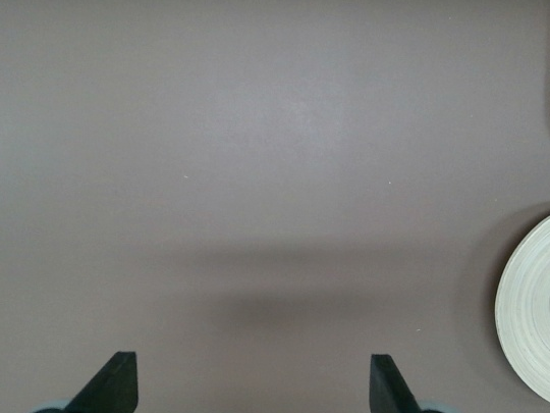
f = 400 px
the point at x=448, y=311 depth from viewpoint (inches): 21.5
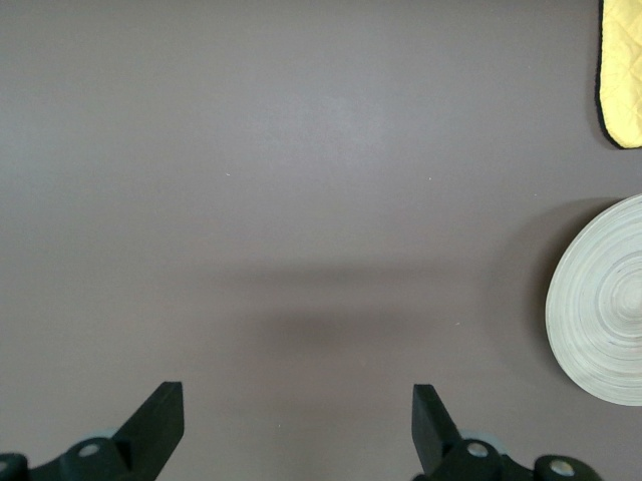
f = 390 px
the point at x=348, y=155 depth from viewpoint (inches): 20.9
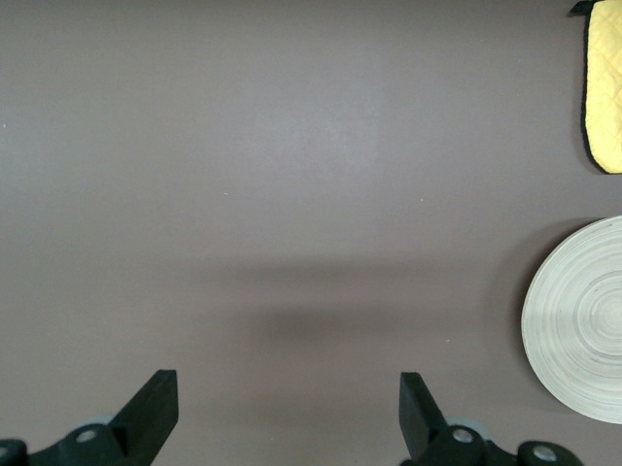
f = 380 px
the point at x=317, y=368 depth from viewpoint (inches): 22.4
